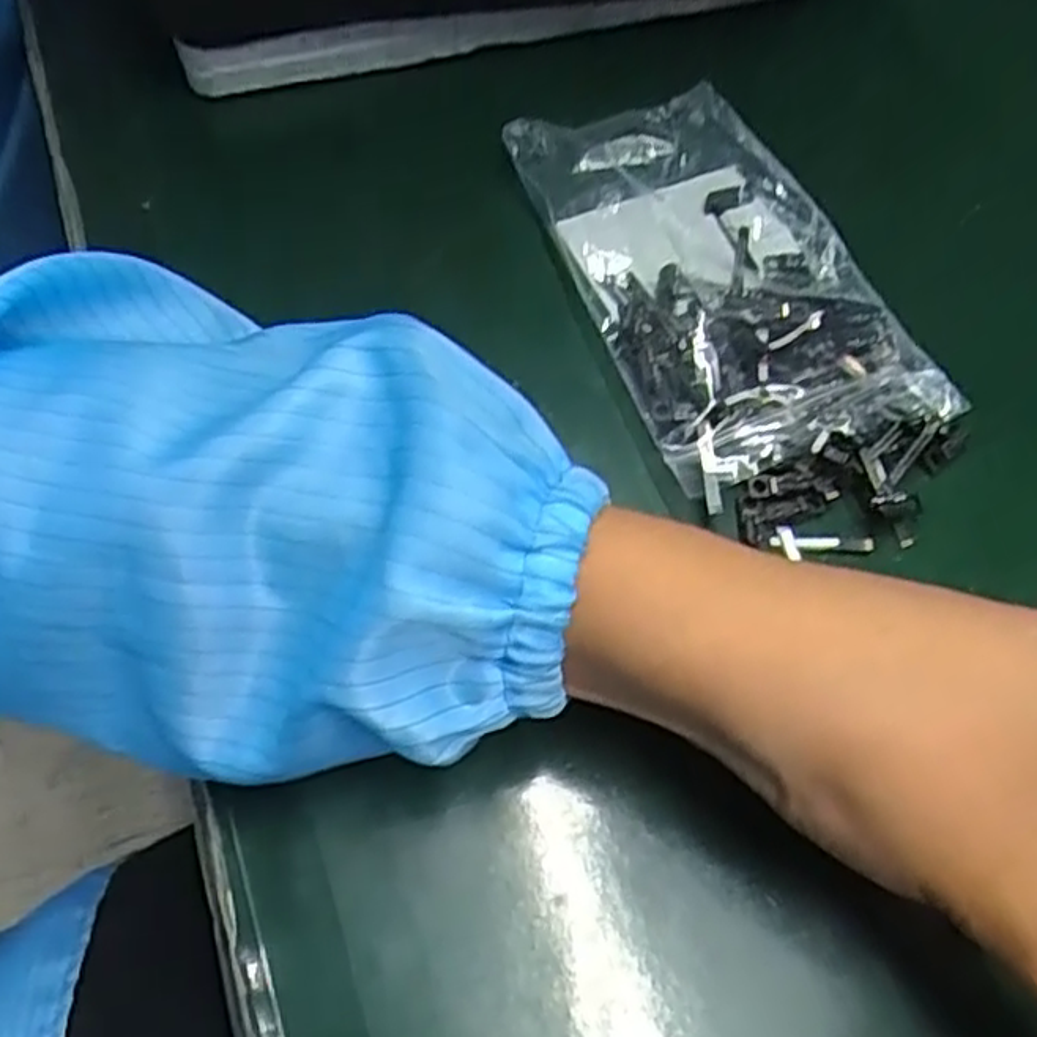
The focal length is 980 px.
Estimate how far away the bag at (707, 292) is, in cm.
30.2
